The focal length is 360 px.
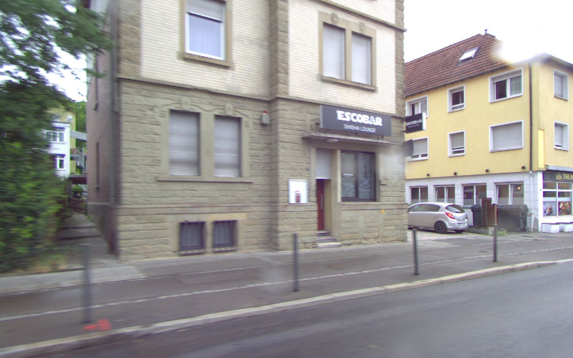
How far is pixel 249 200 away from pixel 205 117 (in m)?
2.65

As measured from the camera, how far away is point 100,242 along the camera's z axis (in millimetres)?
10672

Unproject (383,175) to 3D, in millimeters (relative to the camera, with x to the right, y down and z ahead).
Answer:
(3575, -123, 13389)

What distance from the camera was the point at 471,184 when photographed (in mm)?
22737

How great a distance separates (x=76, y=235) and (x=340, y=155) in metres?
9.32

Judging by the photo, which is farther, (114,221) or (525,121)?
(525,121)

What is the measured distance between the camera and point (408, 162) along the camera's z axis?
2650cm

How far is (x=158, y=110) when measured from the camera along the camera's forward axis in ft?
31.5

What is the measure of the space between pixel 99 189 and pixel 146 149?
5479 millimetres

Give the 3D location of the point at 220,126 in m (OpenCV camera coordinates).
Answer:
(-1.95, -1.50, 10.76)

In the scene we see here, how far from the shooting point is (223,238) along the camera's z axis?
1049 centimetres

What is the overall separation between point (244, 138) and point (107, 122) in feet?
14.1

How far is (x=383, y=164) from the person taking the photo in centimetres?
1344

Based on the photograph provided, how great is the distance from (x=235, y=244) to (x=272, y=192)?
1.89 m

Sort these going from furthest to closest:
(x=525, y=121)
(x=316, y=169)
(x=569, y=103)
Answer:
(x=569, y=103), (x=525, y=121), (x=316, y=169)

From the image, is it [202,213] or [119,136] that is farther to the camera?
[202,213]

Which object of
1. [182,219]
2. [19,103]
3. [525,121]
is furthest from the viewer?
[525,121]

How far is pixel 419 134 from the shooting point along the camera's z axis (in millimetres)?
25809

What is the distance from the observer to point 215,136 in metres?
10.7

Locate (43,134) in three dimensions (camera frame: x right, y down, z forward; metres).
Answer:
(-5.36, -0.94, 7.92)

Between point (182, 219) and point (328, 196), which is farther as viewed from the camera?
point (328, 196)

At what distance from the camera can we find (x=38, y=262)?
772cm

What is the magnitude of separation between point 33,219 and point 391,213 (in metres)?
11.1
